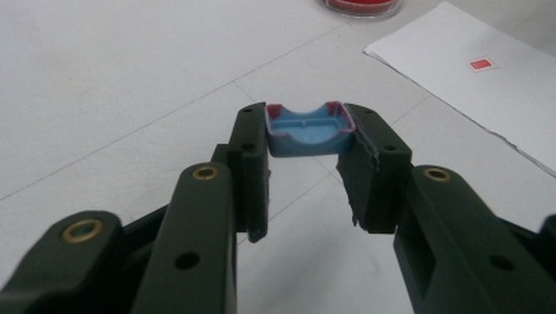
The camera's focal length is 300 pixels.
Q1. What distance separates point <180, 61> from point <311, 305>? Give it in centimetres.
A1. 17.6

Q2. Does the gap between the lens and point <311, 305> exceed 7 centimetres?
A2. Yes.

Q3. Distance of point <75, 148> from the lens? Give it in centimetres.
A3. 16.9

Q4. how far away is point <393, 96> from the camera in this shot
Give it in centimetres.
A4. 19.8

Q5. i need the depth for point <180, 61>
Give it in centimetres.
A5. 21.2

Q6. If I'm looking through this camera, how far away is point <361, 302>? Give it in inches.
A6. 5.0

